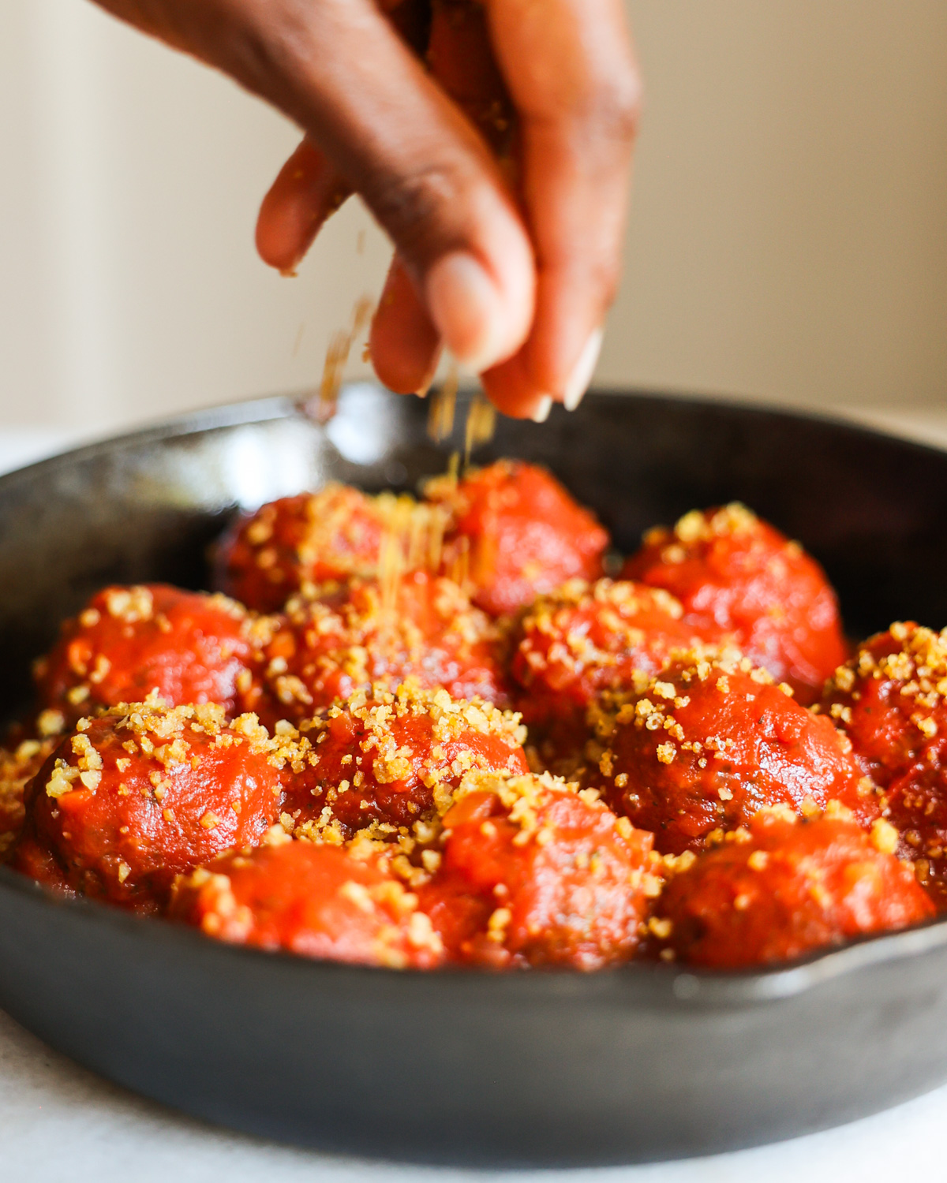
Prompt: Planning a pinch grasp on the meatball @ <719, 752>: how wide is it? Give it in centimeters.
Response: 4.2 centimetres.

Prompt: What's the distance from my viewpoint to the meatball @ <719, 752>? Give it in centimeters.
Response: 31.5 centimetres.

